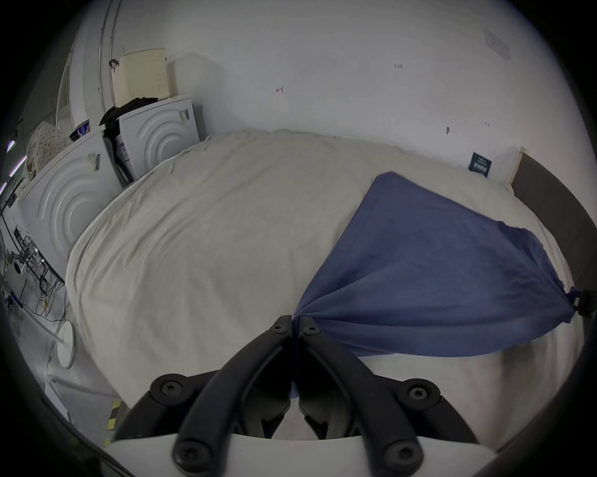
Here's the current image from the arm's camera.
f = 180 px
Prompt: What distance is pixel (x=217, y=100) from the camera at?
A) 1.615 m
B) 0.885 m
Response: B)

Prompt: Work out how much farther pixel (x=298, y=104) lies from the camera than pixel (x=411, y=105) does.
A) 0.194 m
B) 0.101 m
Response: A)

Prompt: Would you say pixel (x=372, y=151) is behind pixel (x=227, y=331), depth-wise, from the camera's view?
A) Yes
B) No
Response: A)

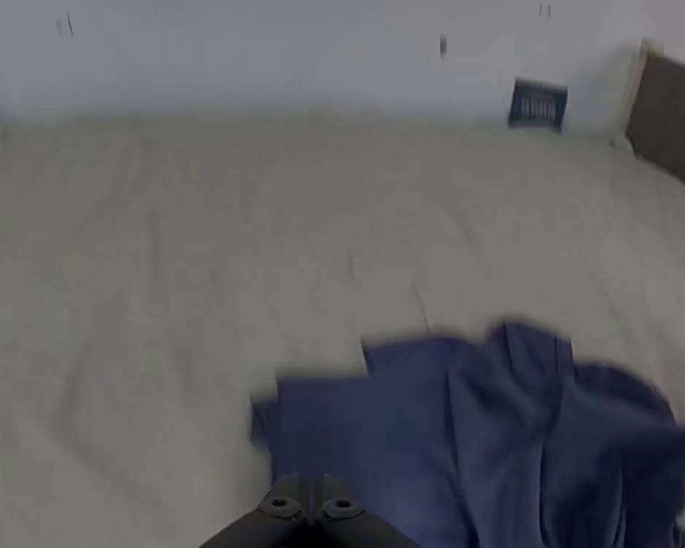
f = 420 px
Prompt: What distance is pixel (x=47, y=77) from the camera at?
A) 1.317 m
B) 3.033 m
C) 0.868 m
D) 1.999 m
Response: C)

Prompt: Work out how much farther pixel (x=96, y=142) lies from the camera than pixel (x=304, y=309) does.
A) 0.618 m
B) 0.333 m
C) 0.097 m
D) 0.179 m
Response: B)

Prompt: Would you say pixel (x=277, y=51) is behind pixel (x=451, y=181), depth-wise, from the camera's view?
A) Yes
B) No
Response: A)

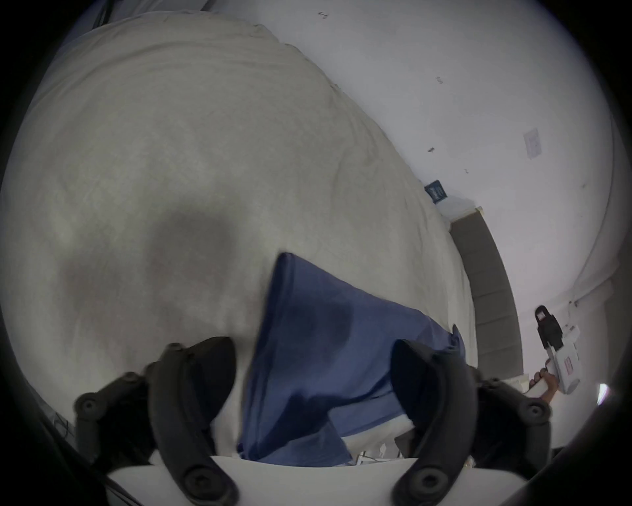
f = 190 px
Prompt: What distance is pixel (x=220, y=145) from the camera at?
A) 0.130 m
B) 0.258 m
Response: A)

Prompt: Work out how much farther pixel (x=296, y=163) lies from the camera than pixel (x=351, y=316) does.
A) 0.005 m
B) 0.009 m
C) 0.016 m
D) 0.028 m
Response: D)

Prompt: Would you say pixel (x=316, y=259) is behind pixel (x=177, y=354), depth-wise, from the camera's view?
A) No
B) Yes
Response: B)

